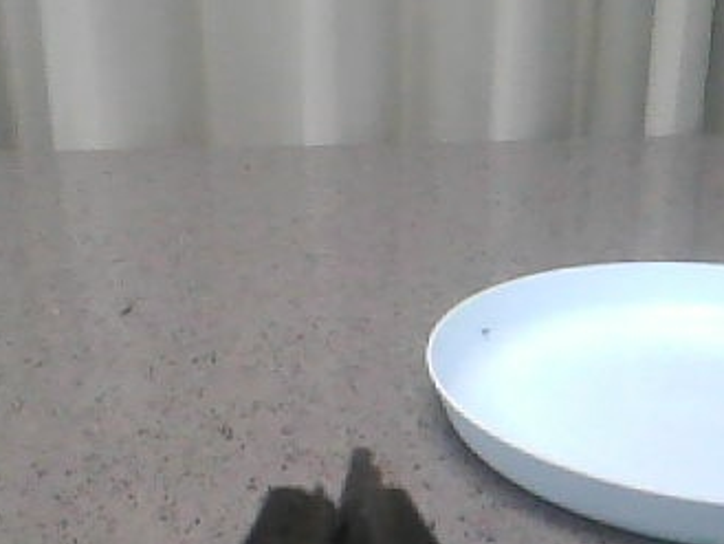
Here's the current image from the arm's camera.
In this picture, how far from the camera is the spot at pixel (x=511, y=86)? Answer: The spot at pixel (x=511, y=86) sits about 75.3cm away.
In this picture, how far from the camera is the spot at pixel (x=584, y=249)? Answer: The spot at pixel (x=584, y=249) sits about 53.1cm away.
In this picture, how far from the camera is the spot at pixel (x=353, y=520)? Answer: The spot at pixel (x=353, y=520) sits about 11.4cm away.
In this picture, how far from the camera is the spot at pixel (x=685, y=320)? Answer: The spot at pixel (x=685, y=320) sits about 43.1cm away.
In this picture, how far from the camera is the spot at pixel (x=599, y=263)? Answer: The spot at pixel (x=599, y=263) sits about 51.3cm away.
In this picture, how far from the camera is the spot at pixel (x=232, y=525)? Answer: The spot at pixel (x=232, y=525) sits about 29.8cm away.
